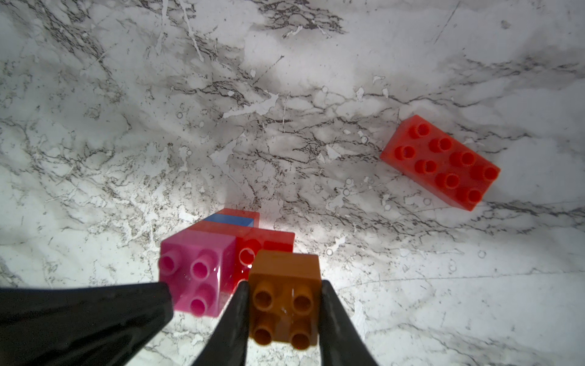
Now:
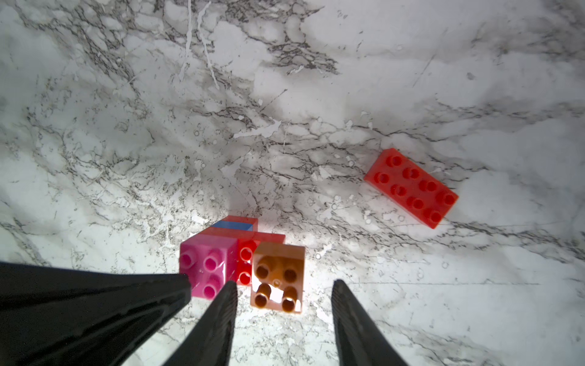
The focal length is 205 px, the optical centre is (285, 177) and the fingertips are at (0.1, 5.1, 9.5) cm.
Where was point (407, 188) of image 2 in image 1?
[437, 162]
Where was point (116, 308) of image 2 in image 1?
[53, 341]
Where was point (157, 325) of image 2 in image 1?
[127, 354]
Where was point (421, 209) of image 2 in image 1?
[455, 188]
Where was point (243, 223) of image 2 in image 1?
[238, 217]
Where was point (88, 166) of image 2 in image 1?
[56, 162]
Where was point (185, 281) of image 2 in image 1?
[164, 292]
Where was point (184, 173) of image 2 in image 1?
[167, 163]
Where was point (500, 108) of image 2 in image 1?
[543, 61]
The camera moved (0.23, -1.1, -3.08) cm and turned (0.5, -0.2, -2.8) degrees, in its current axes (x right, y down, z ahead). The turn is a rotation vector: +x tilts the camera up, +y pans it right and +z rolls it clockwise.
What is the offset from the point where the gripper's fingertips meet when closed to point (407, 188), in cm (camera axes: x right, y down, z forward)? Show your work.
Match in image 1: (437, 162)
Lens distortion: small
With the camera's turn undone = (437, 162) rotated by (-0.5, 0.2, 2.8) degrees = (439, 171)
Shift in x = 439 - 407 = 32 px
Pixels from centre = 439 - 285 = 154 px
Depth = (focal length × move right - pixels from centre × move ahead) / shift = (205 × 0.23 - 154 × (-3.08)) / 32 = (47.15 - (-474.32)) / 32 = 521.47 / 32 = 16.3 cm
Right of the camera = (x - centre x) × depth / focal length = (407 - 285) × 16.3 / 205 = 9.7 cm
Down from the camera = (y - centre y) × depth / focal length = (188 - 177) × 16.3 / 205 = 0.9 cm
From the fingertips = (right, down, depth) - fingertips = (9.7, 0.9, 16.3) - (0.1, 5.1, 9.5) = (9.6, -4.2, 6.8) cm
Between the fingers? no
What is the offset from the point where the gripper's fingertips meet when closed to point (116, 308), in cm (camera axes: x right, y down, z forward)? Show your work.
Match in image 1: (53, 341)
Lens distortion: small
With the camera's turn undone = (53, 341) rotated by (-0.5, 0.2, 2.8) degrees = (45, 332)
Shift in x = 45 - 116 = -71 px
Pixels from centre = 45 - 285 = -240 px
Depth = (focal length × move right - pixels from centre × move ahead) / shift = (205 × 0.23 - (-240) × (-3.08)) / (-71) = (47.15 - 739.2) / (-71) = -692.05 / (-71) = 9.7 cm
Right of the camera ≈ -8.1 cm
Down from the camera ≈ 5.8 cm
From the fingertips = (right, down, depth) - fingertips = (-8.1, 5.8, 9.7) - (0.1, 5.1, 9.5) = (-8.2, 0.7, 0.2) cm
Between the fingers? no
